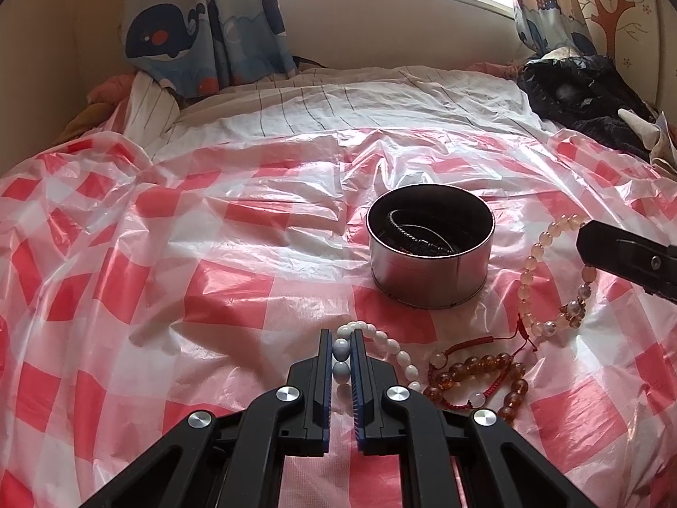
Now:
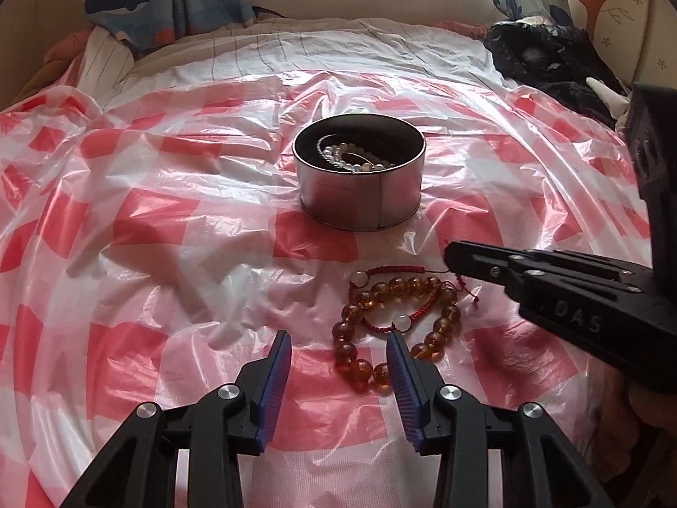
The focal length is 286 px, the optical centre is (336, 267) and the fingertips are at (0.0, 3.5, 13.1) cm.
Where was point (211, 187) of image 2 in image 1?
[283, 261]
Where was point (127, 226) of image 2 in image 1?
[200, 304]
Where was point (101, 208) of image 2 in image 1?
[167, 277]
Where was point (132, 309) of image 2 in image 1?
[212, 390]
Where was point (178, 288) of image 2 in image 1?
[260, 371]
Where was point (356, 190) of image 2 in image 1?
[433, 272]
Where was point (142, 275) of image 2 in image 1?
[219, 355]
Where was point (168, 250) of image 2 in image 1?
[249, 333]
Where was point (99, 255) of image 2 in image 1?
[170, 329]
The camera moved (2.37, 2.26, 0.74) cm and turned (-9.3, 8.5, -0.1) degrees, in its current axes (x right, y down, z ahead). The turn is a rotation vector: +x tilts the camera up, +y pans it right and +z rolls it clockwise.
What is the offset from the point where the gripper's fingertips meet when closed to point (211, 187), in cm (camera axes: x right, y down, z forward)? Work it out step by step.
In image 1: (283, 261)
Lens distortion: too large to triangulate
Estimated depth ≈ 20.0 cm
Right of the camera ≈ -9.6 cm
Down from the camera ≈ -6.2 cm
From the fingertips = (right, down, depth) − fingertips = (-9.6, -6.2, 20.0) − (0.0, 3.5, 13.1) = (-9.6, -9.7, 6.9) cm
Between the fingers? no
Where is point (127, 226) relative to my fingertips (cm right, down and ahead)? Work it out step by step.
In image 1: (200, 304)
Lens distortion: too large to triangulate
Estimated depth ≈ 14.7 cm
Right of the camera ≈ -13.5 cm
Down from the camera ≈ -2.6 cm
From the fingertips = (right, down, depth) − fingertips = (-13.5, -2.6, 14.7) − (0.0, 3.5, 13.1) = (-13.5, -6.1, 1.6) cm
Between the fingers? no
